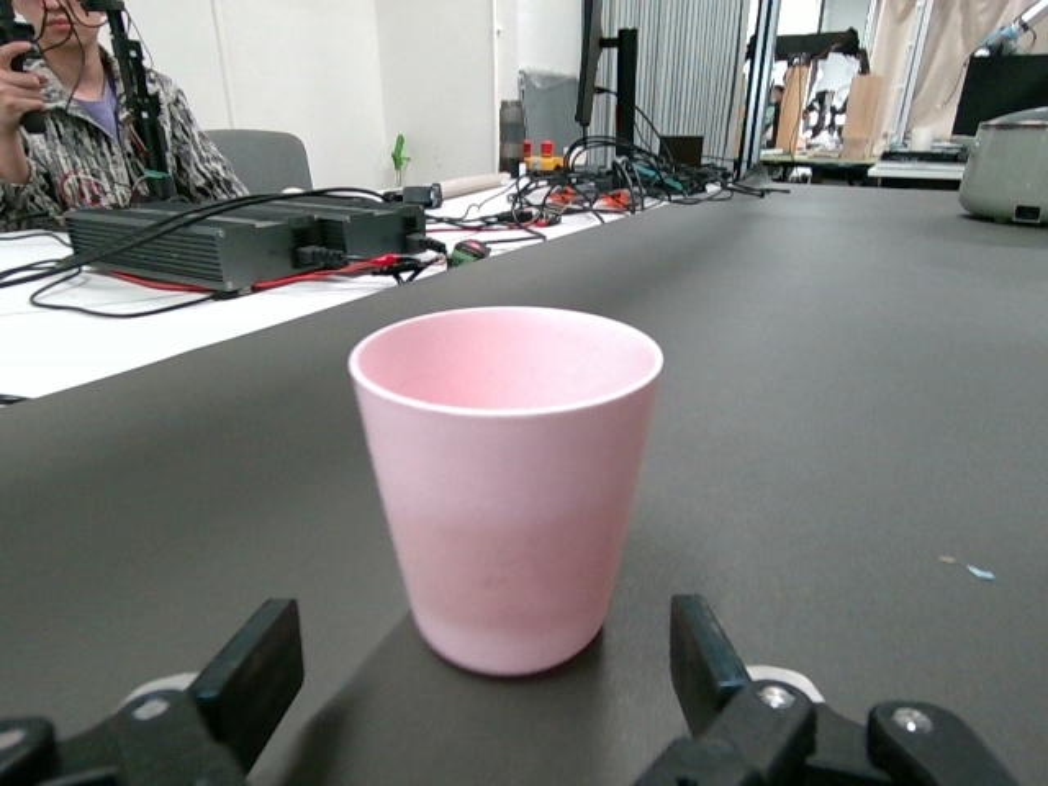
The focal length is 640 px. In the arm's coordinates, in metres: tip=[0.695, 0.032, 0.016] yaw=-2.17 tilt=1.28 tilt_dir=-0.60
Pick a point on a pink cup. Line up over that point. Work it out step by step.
Pink cup: at (506, 485)
Spot straight below the gripper: (489, 639)
Offset right in the image: about 0.007 m
Offset up in the image: about -0.011 m (measured parallel to the ground, though from here the point appears above the landing spot)
Image right, in the arm's axes = (cos(yaw), sin(yaw)) = (cos(-2.17), sin(-2.17)) = (-0.564, -0.826)
Image up, in the arm's axes = (-sin(yaw), cos(yaw)) = (0.826, -0.564)
Move = offset right * image right + offset up * image up = 0.007 * (-0.564, -0.826) + (-0.011) * (0.826, -0.564) = (-0.013, 0.000) m
Goal = tip + move = (0.695, 0.032) + (-0.013, 0.000) = (0.682, 0.032) m
Length of the move = sqrt((-0.013)^2 + 0.000^2) = 0.013 m
Lined up before the move (within 0.02 m)? 0.013 < 0.02, so yes
